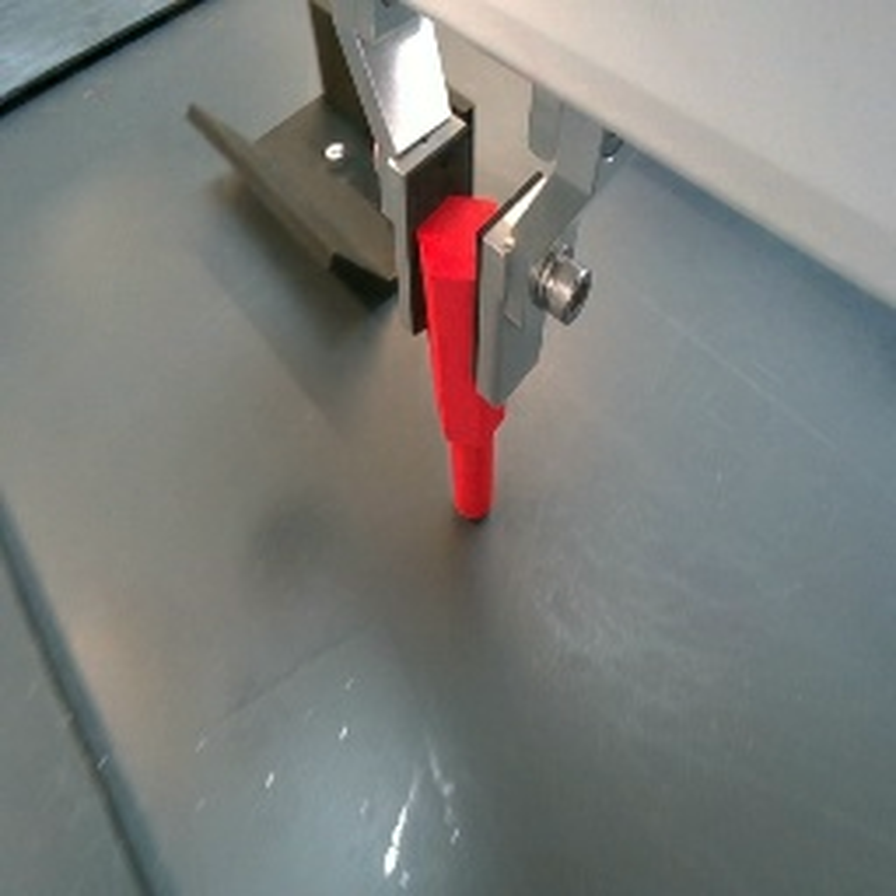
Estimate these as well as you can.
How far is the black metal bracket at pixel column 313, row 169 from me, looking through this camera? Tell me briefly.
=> Looks like 0.296 m.
